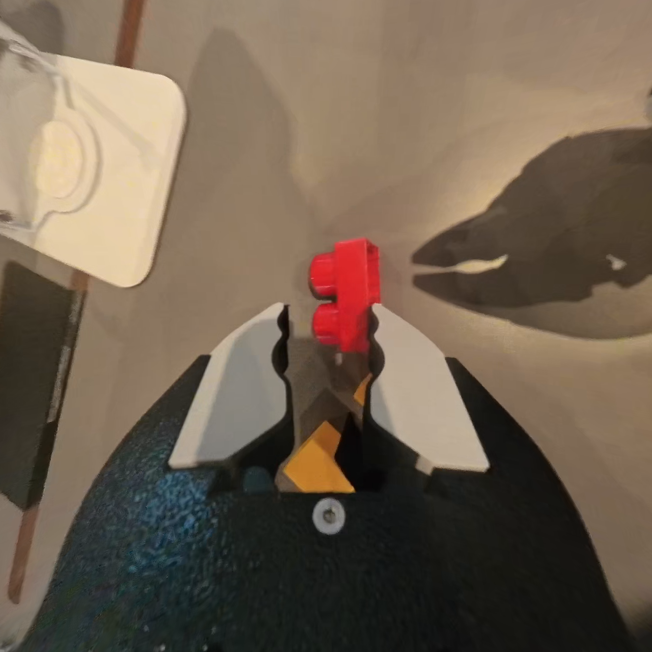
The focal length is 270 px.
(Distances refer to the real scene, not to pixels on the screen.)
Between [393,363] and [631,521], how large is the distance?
7.33 inches

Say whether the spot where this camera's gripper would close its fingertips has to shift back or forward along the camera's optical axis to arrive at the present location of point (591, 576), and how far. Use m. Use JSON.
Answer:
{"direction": "back", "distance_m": 0.098}

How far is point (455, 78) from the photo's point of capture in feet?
0.53

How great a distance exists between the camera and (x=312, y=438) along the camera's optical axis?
0.552 feet

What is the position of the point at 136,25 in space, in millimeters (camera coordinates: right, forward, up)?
(-150, 217, 238)

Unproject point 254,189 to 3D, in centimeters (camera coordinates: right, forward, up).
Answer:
(-5.2, 20.1, 10.0)

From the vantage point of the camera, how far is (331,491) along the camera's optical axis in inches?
6.57

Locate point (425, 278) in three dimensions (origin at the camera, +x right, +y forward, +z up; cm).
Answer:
(6.3, 17.4, 3.0)

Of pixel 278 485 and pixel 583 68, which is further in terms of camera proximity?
pixel 278 485

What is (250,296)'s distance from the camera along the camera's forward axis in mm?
208

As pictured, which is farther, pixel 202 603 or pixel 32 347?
pixel 32 347

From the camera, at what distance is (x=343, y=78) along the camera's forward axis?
0.18 meters

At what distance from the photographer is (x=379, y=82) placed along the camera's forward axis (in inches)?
6.80

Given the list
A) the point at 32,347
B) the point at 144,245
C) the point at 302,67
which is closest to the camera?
the point at 302,67

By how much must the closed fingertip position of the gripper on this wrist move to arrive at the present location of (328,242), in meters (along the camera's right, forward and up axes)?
(0.001, 0.045, 0.049)

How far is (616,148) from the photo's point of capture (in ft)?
0.47

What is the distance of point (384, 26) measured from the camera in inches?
6.66

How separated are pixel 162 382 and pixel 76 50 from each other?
295 millimetres

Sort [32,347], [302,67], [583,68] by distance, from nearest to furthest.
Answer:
1. [583,68]
2. [302,67]
3. [32,347]

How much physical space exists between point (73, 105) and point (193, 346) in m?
0.23

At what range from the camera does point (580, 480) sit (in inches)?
6.20

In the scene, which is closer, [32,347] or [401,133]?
[401,133]

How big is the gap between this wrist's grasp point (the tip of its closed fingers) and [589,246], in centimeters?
14.7

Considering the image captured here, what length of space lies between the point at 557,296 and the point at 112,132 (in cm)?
34.7

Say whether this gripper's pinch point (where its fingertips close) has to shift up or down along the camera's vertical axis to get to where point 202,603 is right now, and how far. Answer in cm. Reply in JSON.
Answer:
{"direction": "down", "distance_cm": 5.0}

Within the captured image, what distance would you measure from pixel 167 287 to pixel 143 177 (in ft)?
0.29

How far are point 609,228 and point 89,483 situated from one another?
1.479ft
